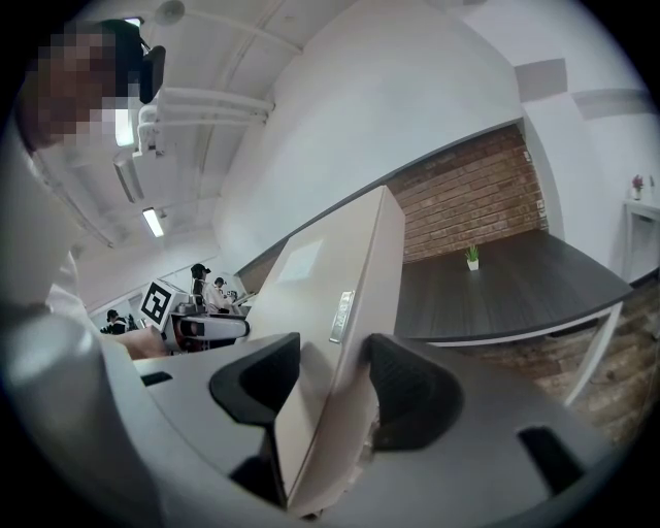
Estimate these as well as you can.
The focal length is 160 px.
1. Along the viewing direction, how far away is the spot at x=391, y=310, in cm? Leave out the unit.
11.2
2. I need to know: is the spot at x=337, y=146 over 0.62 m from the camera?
yes
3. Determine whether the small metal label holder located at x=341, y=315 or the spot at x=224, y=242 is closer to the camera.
small metal label holder located at x=341, y=315
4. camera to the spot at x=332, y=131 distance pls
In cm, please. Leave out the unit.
102.4
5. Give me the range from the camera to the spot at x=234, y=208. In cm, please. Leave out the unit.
255.1
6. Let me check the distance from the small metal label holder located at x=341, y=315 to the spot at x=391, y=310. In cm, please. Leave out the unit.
4.1
